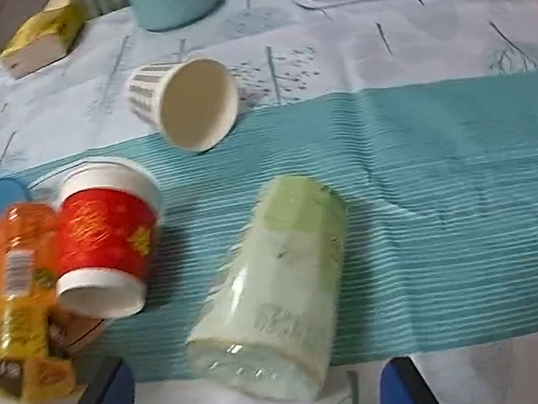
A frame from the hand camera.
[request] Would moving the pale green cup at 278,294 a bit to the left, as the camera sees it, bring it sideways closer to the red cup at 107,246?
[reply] yes
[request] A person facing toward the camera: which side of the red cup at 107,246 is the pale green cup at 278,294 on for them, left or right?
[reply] left
